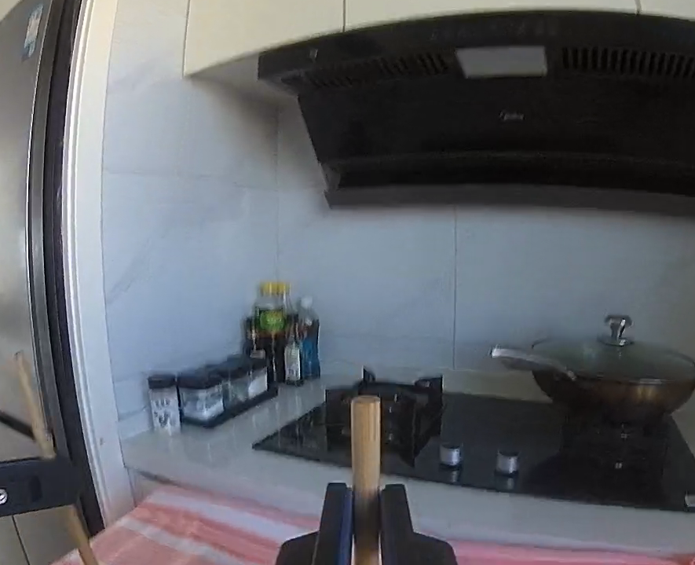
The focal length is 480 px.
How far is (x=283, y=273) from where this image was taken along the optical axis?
1.303 m

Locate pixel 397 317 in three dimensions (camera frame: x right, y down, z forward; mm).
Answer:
(123, 84, 1177)

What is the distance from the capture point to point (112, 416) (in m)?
0.786

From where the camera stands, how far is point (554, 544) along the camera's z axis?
1.542ft

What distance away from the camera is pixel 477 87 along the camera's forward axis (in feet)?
2.822

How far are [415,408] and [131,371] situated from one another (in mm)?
536

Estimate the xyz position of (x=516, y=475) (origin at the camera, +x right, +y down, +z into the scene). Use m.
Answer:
(0.250, 0.277, 0.637)

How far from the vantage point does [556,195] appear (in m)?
0.924

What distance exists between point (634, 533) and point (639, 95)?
0.742 meters

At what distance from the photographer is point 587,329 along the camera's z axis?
3.233ft

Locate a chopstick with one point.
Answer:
(365,446)

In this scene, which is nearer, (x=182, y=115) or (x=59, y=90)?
(x=59, y=90)

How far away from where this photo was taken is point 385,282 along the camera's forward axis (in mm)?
1186

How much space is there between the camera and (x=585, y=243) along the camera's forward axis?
98.2 centimetres

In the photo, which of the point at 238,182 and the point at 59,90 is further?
the point at 238,182

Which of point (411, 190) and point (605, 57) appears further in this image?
point (411, 190)

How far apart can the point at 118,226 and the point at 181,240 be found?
17.3 cm

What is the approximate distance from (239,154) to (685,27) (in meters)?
0.983
